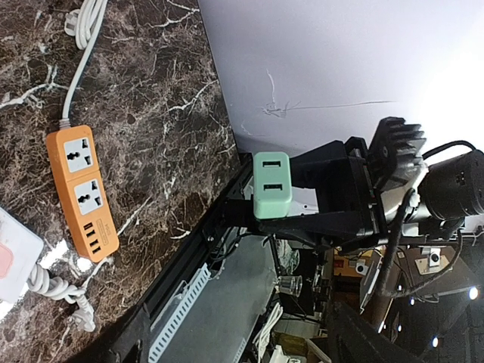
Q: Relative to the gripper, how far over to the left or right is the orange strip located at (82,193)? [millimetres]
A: Probably 175 mm left.
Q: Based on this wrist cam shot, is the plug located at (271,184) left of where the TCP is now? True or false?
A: false
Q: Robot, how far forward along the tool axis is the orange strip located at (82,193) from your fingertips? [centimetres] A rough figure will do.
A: Close to 17 cm.
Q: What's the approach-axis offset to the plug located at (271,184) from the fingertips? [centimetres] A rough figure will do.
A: Approximately 10 cm.
